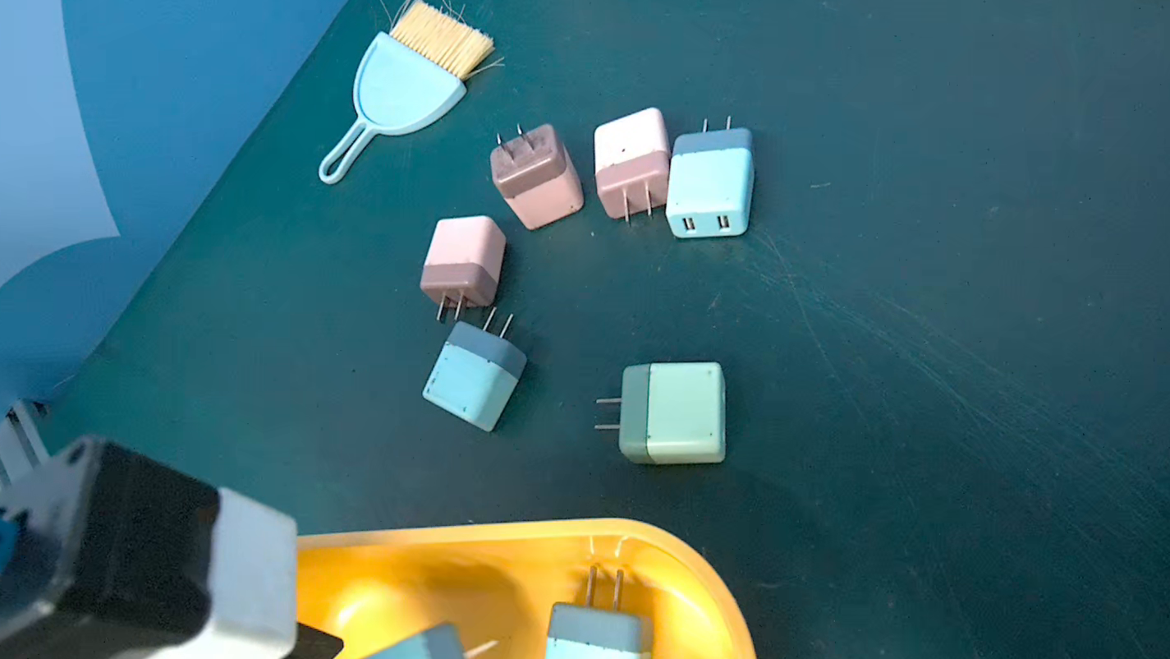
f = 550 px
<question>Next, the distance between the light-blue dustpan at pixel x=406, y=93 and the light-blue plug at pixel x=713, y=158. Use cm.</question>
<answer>It's about 27.2 centimeters.</answer>
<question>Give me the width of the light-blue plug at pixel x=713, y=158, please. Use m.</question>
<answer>Best guess: 0.042 meters.</answer>
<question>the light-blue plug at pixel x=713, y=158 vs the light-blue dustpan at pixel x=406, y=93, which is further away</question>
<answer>Probably the light-blue dustpan.</answer>
